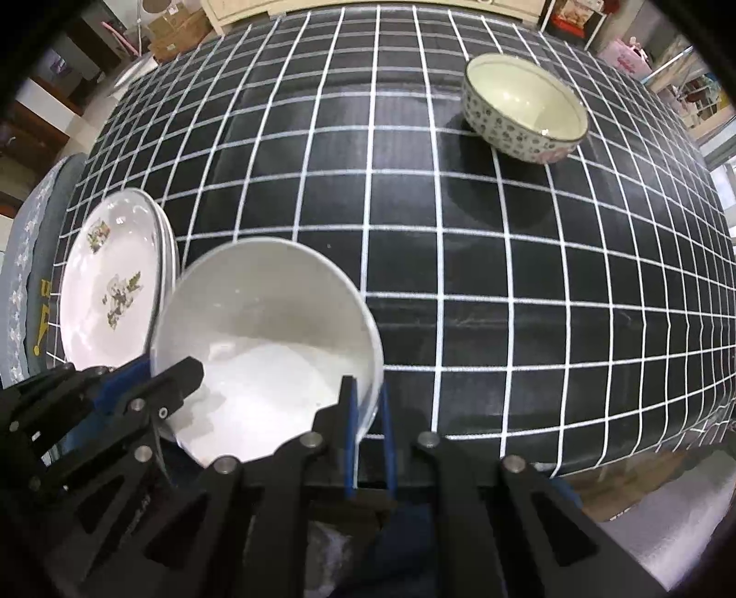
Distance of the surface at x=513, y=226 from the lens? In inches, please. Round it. 8 in
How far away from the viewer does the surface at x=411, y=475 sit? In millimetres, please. 70 mm
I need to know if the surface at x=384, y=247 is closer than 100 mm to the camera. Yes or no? no
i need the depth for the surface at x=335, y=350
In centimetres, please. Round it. 17 cm
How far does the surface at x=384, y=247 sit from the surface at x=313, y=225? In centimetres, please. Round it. 6 cm
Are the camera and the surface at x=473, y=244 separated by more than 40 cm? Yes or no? no
